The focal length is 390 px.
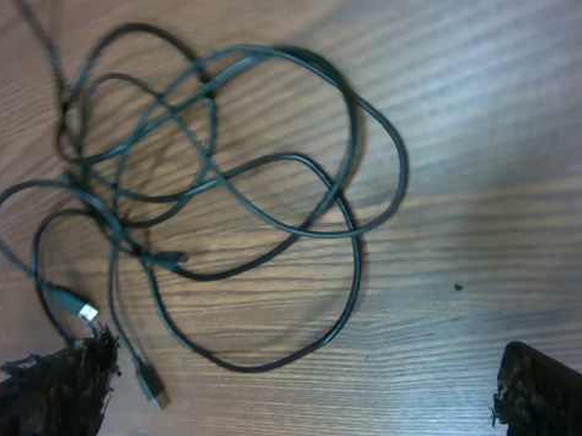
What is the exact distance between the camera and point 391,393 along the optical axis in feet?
0.829

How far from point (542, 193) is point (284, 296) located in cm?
16.9

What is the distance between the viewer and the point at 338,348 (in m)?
0.263

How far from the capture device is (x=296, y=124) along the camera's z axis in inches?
9.74

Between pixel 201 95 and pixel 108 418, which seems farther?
pixel 108 418

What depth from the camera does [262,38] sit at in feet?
0.810

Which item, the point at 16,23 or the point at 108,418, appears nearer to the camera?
the point at 16,23

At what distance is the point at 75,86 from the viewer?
1.045 feet

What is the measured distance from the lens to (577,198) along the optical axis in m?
0.192

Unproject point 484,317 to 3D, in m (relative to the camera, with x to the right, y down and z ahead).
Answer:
(0.111, 0.058, 0.221)

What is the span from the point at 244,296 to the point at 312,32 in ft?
0.597

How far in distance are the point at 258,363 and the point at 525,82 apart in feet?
0.813

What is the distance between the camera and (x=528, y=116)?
195 millimetres

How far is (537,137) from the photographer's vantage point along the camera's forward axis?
19.4 centimetres

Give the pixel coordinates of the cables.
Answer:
[216, 182]

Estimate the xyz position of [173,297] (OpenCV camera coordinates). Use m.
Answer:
(-0.092, 0.063, 0.315)

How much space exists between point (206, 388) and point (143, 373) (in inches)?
2.32
